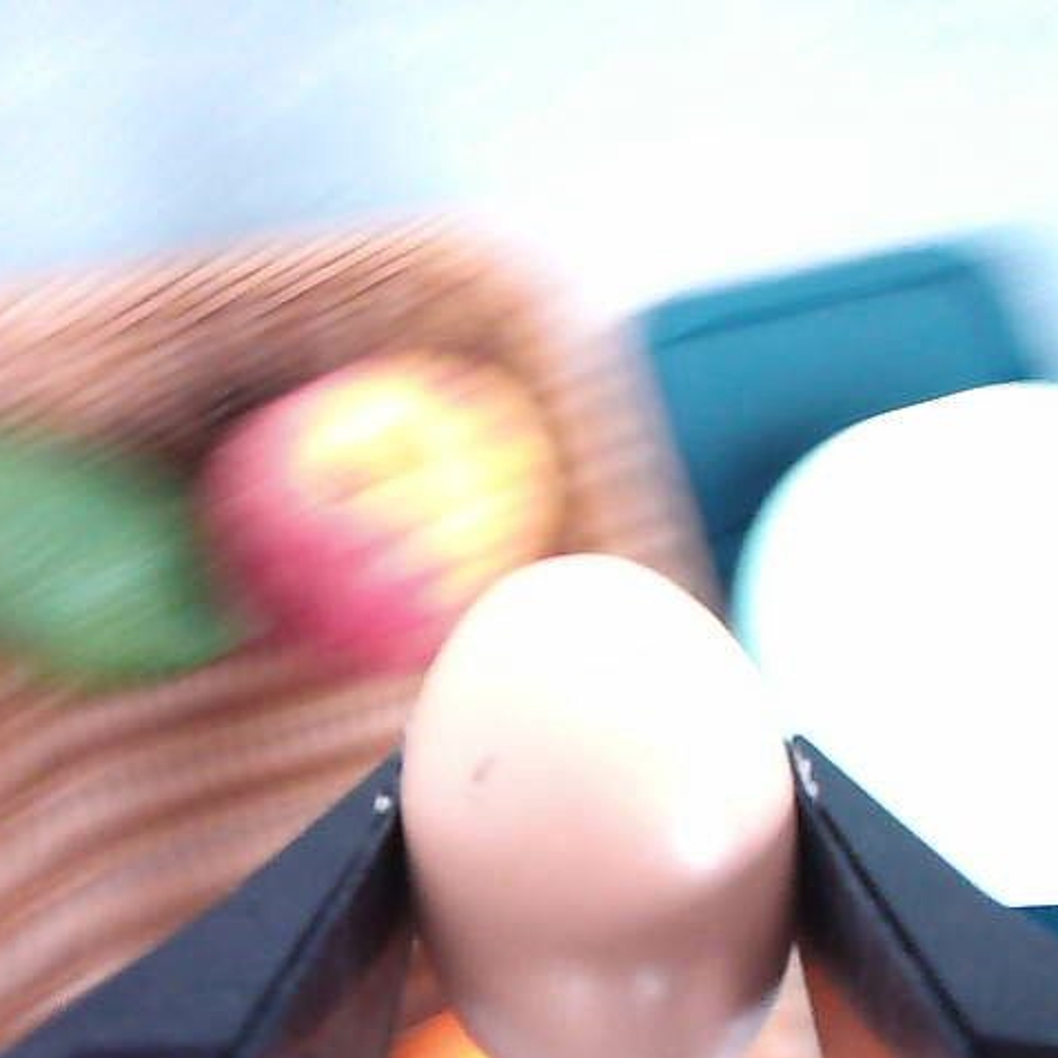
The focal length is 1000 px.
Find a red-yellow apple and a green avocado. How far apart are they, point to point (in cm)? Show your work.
Red-yellow apple: at (393, 486), depth ~ 23.3 cm
Green avocado: at (38, 548), depth ~ 22.8 cm
Gap across the image ~ 8.0 cm
Depth gap = 23.3 - 22.8 = 0.5 cm
Distance = sqrt(gap across the image**2 + depth gap**2) = sqrt(8.0**2 + 0.5**2) = 8.0 cm
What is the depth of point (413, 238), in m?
0.27
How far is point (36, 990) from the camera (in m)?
0.24
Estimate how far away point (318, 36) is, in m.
0.36
